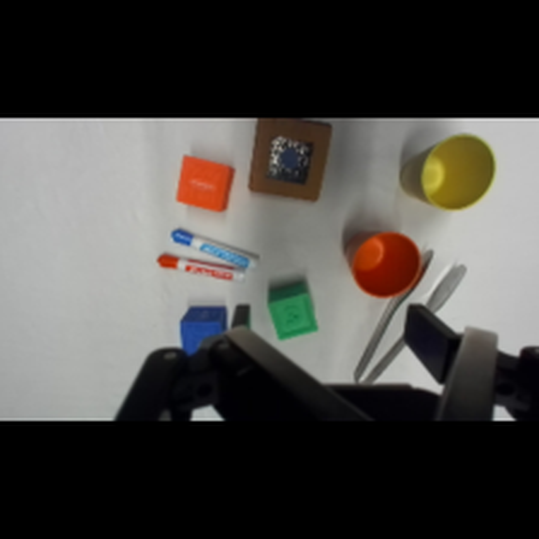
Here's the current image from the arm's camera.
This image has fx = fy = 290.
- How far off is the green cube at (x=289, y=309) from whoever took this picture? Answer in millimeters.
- 398 mm
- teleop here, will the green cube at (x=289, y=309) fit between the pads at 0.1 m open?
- yes
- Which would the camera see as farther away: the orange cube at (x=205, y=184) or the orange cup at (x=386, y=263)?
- the orange cup
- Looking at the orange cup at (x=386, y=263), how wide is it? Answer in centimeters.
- 9.2 cm
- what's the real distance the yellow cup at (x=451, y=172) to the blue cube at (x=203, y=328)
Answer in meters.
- 0.390 m
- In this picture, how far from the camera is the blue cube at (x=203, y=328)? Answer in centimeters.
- 39.8 cm
